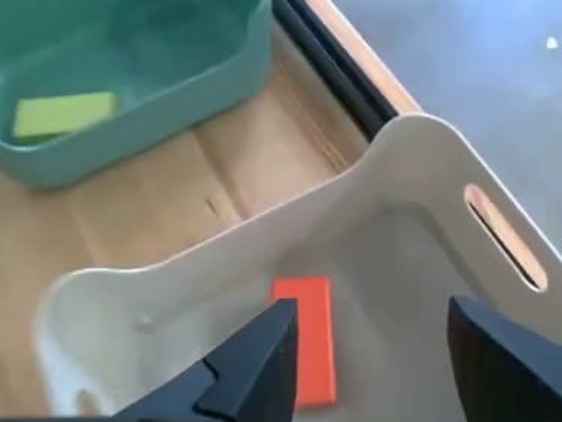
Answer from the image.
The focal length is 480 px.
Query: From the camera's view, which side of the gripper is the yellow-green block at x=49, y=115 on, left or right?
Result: Left.
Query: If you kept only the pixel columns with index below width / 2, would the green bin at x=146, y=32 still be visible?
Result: Yes.
